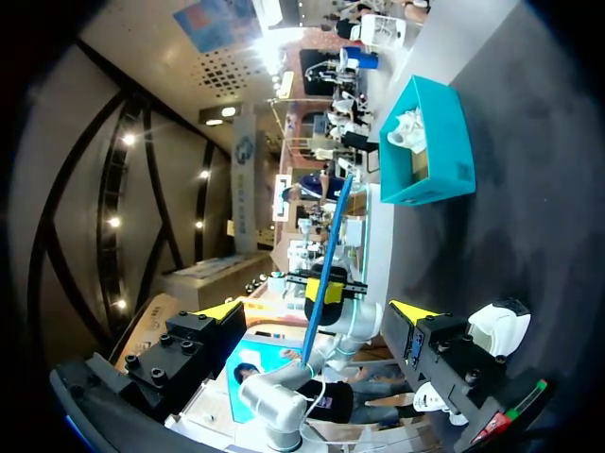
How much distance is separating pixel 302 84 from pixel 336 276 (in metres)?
6.852

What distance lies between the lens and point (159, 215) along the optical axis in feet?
14.502

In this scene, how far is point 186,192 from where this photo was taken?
5.283 m

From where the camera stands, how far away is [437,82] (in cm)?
33.7

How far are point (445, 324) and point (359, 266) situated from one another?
57.14 inches

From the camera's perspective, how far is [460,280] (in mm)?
387

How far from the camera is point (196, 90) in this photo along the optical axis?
4267mm

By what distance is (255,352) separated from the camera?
1.347 metres

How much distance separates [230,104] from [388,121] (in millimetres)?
6962

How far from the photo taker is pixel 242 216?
6773 mm

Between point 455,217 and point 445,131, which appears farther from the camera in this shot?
point 455,217

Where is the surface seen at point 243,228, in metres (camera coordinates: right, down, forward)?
(-2.651, -0.123, 6.913)

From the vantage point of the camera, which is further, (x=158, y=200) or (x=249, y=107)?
(x=249, y=107)

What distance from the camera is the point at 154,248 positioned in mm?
4310

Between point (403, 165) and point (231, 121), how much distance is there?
679.3cm

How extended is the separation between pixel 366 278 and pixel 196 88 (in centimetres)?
703.2

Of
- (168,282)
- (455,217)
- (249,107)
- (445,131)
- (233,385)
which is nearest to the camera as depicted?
(445,131)

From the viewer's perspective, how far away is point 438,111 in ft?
1.108

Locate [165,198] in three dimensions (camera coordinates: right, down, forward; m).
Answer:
(-4.423, -0.989, 4.576)

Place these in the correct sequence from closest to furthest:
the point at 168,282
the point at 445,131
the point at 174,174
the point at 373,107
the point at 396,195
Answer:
1. the point at 445,131
2. the point at 396,195
3. the point at 373,107
4. the point at 168,282
5. the point at 174,174

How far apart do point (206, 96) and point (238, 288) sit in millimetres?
6563

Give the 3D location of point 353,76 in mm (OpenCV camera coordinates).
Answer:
(1151, -4873, 4759)

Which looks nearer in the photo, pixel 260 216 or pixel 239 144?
pixel 239 144
